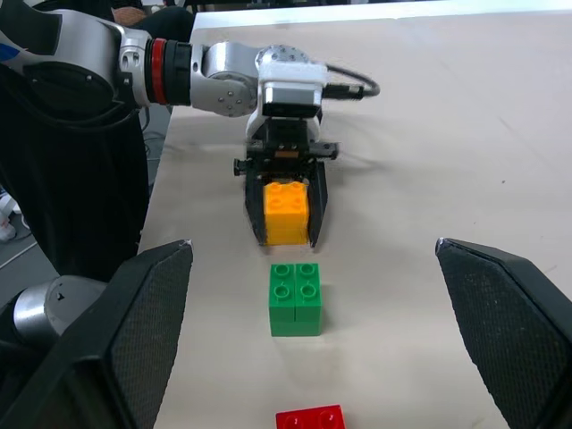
Measured from the camera, the spot at pixel (512, 154) is 36 cm away.
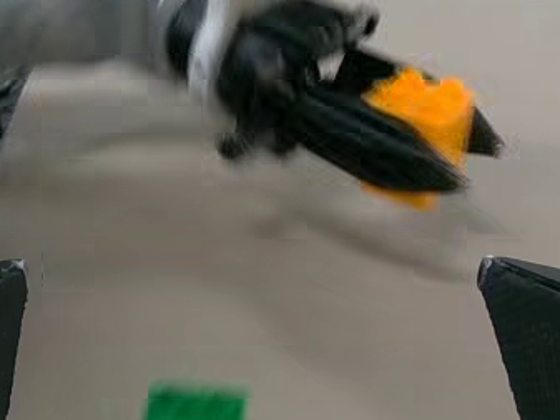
Measured from the camera, the spot at pixel (469, 253) is 30 cm away.
